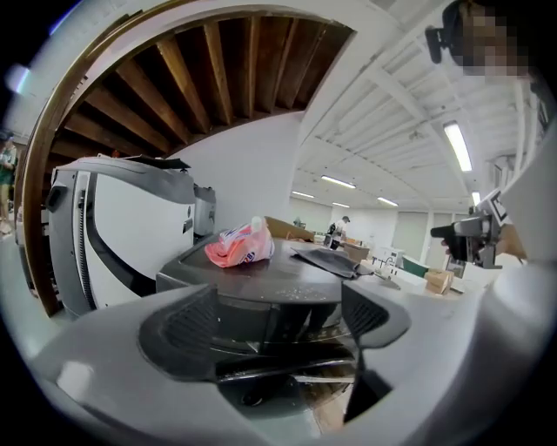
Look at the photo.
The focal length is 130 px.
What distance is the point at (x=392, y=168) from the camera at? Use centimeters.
~230.8 centimeters
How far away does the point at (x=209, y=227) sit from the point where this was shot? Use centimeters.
~112.2 centimeters
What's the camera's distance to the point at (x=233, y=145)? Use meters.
~1.372 meters
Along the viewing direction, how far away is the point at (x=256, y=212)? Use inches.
~60.4 inches
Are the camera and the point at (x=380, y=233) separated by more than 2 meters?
yes
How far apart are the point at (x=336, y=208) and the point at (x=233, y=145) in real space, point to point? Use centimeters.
~490.9 centimeters
